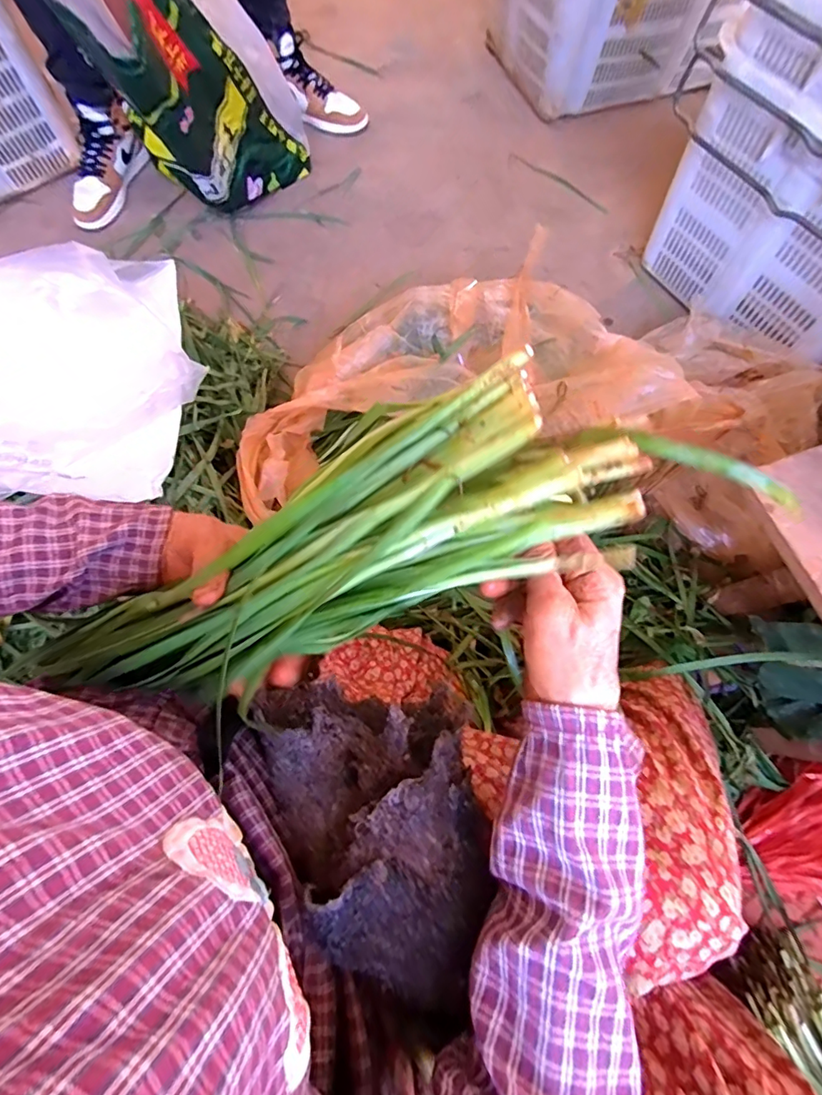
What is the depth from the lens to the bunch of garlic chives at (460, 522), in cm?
26.1
